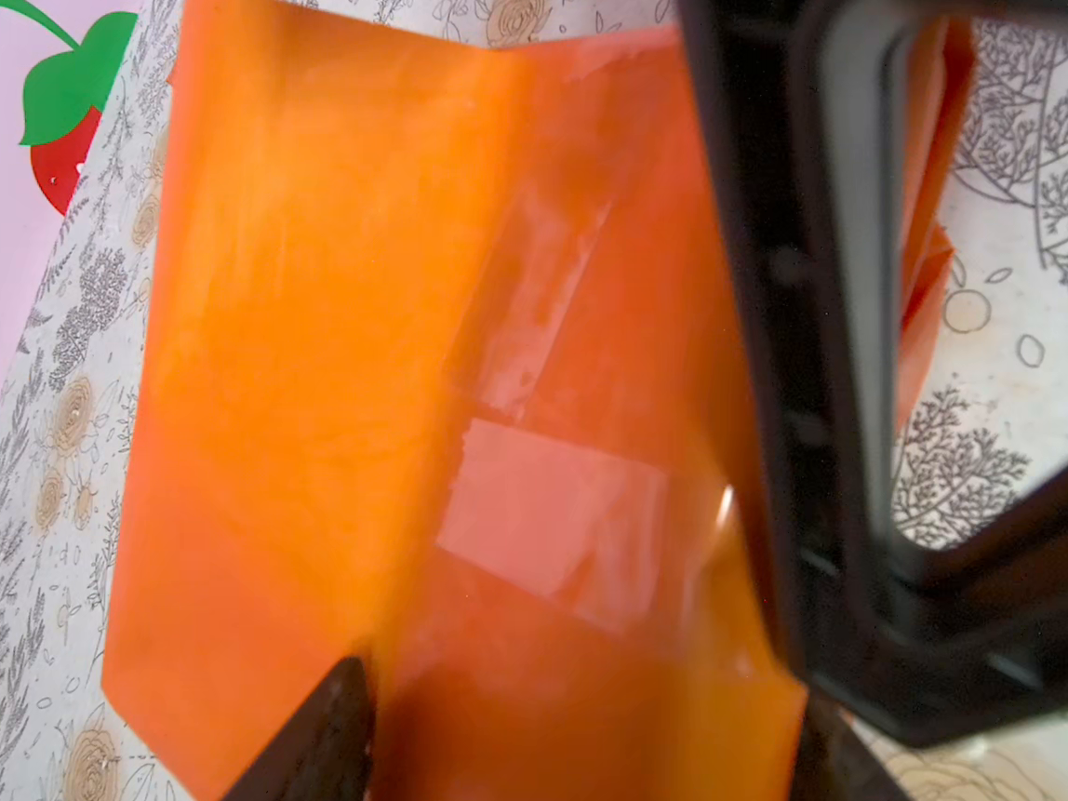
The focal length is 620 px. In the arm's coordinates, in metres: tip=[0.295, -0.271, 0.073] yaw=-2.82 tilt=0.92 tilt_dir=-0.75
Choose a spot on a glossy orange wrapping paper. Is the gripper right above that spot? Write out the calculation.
Glossy orange wrapping paper: pixel (444, 481)
Going straight down, the gripper lands at: (565, 695)
Offset right in the image ~ -0.013 m
Offset up in the image ~ 0.028 m
Image right, in the arm's axes = (cos(yaw), sin(yaw)) = (cos(-2.82), sin(-2.82)) = (-0.949, -0.316)
Image up, in the arm's axes = (-sin(yaw), cos(yaw)) = (0.316, -0.949)
Move = offset right * image right + offset up * image up = -0.013 * (-0.949, -0.316) + 0.028 * (0.316, -0.949) = (0.021, -0.022) m
New position = tip + move = (0.295, -0.271) + (0.021, -0.022) = (0.316, -0.293) m
Length of the move = sqrt(0.021**2 + (-0.022)**2) = 0.030 m
Lined up (within 0.02 m)? 0.030 >= 0.02, so no
